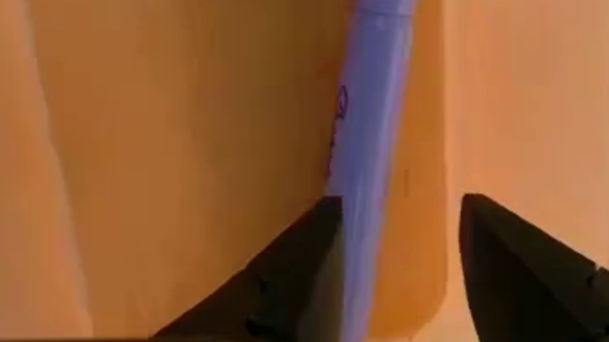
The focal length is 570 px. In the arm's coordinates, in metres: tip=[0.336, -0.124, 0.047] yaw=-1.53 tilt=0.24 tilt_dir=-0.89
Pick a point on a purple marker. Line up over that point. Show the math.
Purple marker: at (370, 105)
Going straight down, the gripper lands at: (368, 163)
Gap right in the picture ≈ 0.001 m
Gap up in the picture ≈ 0.014 m
Picture right, in the arm's axes = (cos(yaw), sin(yaw)) = (cos(-1.53), sin(-1.53)) = (0.041, -0.999)
Picture up, in the arm's axes = (-sin(yaw), cos(yaw)) = (0.999, 0.041)
Move = gap right · picture right + gap up · picture up = 0.001 · (0.041, -0.999) + 0.014 · (0.999, 0.041) = (0.014, 0.000) m
Target = tip + move = (0.336, -0.124) + (0.014, 0.000) = (0.350, -0.124) m
Length of the move = √(0.014² + 0.000²) = 0.014 m
Lined up to begin with (within 0.02 m)? 0.014 < 0.02, so yes
